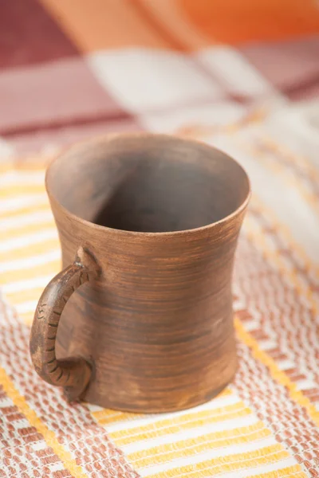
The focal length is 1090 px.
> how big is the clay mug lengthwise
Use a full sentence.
Tip to tip, the clay mug measures about 12.5 centimeters.
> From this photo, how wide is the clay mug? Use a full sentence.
The breadth of the clay mug is about 7.6 centimeters.
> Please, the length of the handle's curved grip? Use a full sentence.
At its longest, the handle's curved grip measures roughly 6.5 centimeters.
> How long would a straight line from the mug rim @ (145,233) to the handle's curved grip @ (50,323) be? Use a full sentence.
The distance separating the mug rim @ (145,233) and the handle's curved grip @ (50,323) is roughly 5.7 centimeters.
